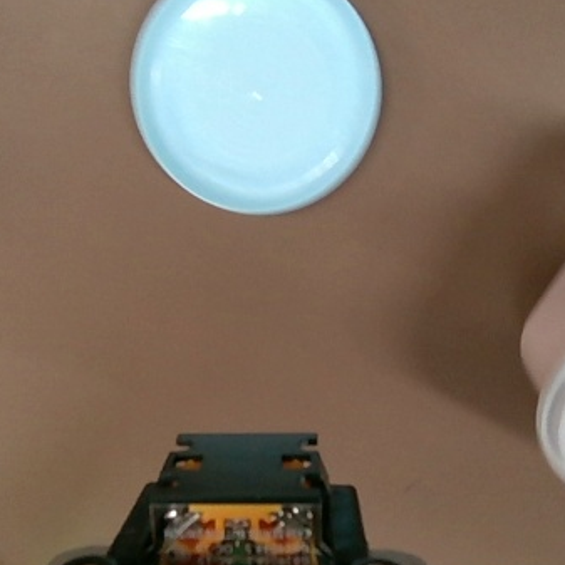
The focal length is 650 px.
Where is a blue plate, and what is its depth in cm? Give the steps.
Pixel: (253, 84)
Edge pixels: (129, 84), (381, 84)
Span in pixels = 381 - 129 = 252 px
Actual span ~ 19.1 cm
Depth = focal length * actual span / span in pixels = 650 * 19.1 / 252 = 49.3 cm
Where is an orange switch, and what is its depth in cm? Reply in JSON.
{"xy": [243, 544], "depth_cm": 12.7}
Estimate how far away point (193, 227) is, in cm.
54.7
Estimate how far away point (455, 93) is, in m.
0.504
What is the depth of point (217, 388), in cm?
59.3
